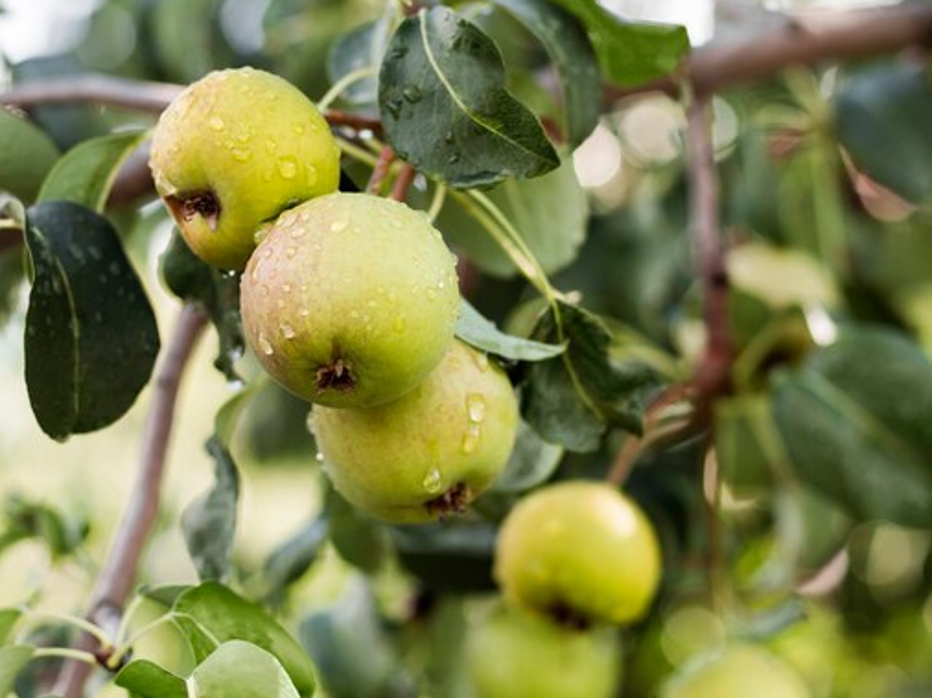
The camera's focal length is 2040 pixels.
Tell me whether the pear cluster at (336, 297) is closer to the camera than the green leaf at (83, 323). Yes.
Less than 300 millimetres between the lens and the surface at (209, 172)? No.
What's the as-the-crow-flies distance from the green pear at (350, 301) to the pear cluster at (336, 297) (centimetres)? 0.4 centimetres.
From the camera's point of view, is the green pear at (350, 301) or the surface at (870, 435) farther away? The surface at (870, 435).
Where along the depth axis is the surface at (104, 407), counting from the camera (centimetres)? 55.9 centimetres.
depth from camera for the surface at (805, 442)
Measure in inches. 30.6 inches.
